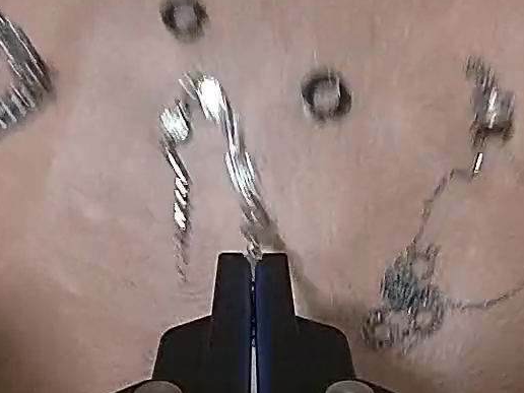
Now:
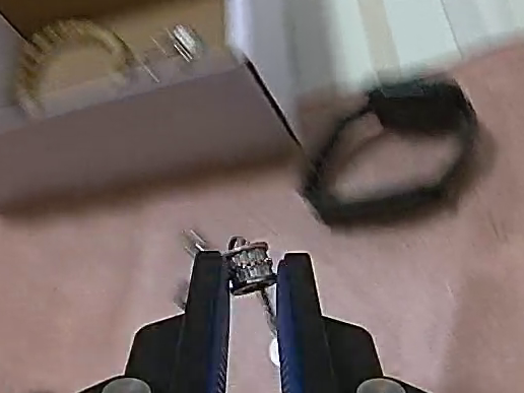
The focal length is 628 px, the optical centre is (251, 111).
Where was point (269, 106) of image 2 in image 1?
out of view
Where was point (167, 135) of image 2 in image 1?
out of view
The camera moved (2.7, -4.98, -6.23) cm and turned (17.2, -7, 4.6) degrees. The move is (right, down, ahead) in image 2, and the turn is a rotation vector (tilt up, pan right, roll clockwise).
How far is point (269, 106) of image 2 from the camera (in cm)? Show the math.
Same point in image 1: out of view, so can't triangulate
Depth by eye ≈ 24.8 cm
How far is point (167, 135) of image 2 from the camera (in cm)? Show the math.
Same point in image 1: out of view, so can't triangulate
Depth by eye ≈ 26.4 cm
